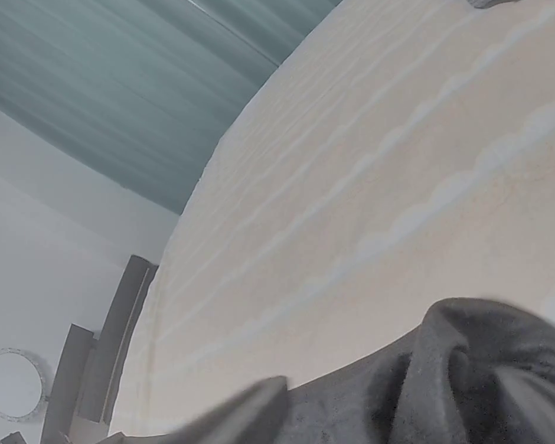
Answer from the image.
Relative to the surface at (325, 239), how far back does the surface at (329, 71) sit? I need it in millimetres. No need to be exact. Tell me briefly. The gap is 231 millimetres.
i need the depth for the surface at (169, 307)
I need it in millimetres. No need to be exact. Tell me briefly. 627 millimetres, roughly.
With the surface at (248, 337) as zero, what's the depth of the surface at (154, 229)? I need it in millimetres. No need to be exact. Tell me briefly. It's 2345 millimetres farther away.
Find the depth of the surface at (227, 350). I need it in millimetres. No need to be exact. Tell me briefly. 283 millimetres from the camera.
